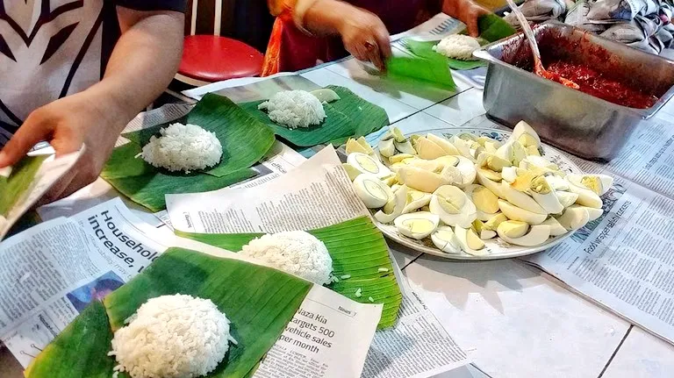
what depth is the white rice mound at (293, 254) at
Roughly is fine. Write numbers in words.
one hundred five centimetres
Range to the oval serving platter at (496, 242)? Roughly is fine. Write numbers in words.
one hundred eighteen centimetres
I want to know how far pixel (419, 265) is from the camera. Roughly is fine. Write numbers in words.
one hundred sixteen centimetres
